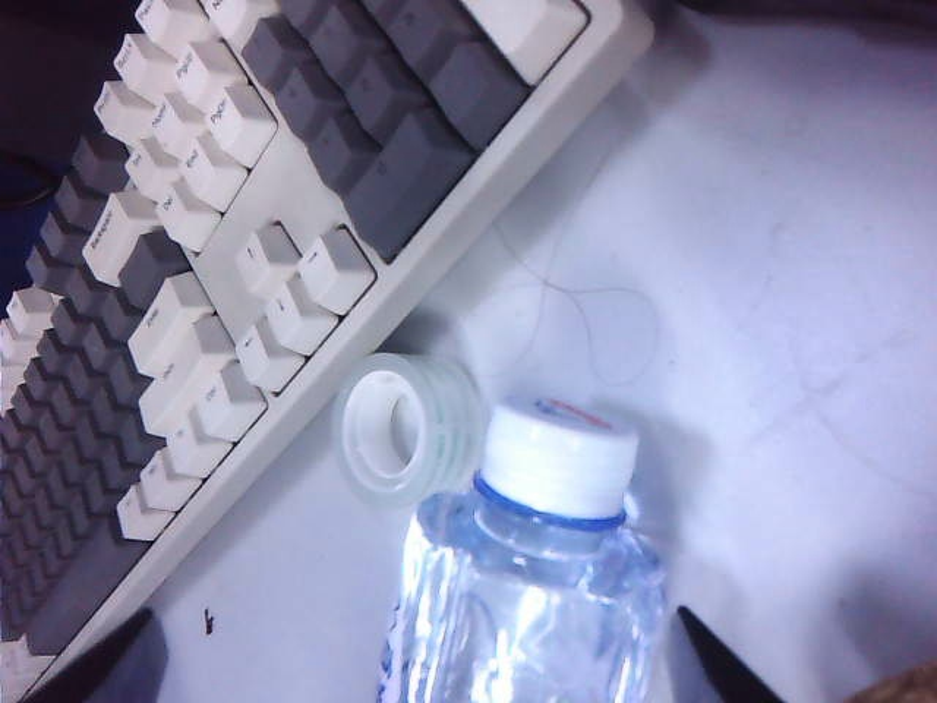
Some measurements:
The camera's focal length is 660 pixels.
- Sighting down the gripper, is the keyboard located at [297, 160] within 4cm of that line? True or false?
= false
- tcp to the keyboard located at [297, 160] along the approach axis, how far
Use centimeters. Leave out the unit.
= 12.5
